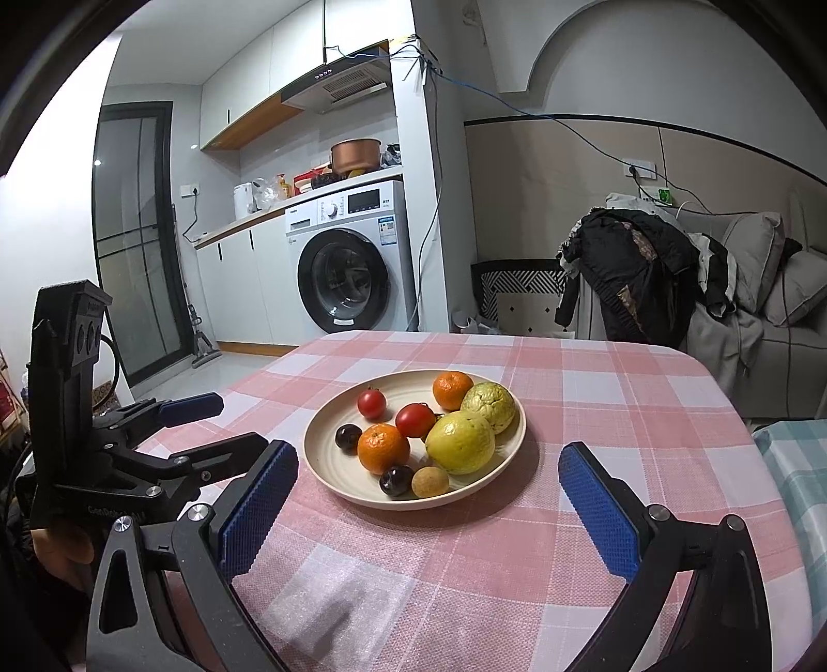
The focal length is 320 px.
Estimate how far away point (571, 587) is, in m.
0.133
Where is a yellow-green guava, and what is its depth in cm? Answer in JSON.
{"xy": [460, 442], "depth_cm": 21.2}
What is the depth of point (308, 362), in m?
0.499
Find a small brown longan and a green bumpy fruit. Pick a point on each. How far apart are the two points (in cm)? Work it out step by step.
Small brown longan: pixel (429, 481), depth ~ 20.3 cm
Green bumpy fruit: pixel (489, 406), depth ~ 25.2 cm
Difference across the image ~ 6.5 cm
Depth difference = 25.2 - 20.3 = 4.9 cm
Distance = sqrt(difference across the image**2 + depth difference**2) = sqrt(6.5**2 + 4.9**2) = 8.1 cm
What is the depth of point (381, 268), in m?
1.171
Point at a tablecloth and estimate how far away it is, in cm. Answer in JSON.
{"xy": [621, 403], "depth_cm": 29.2}
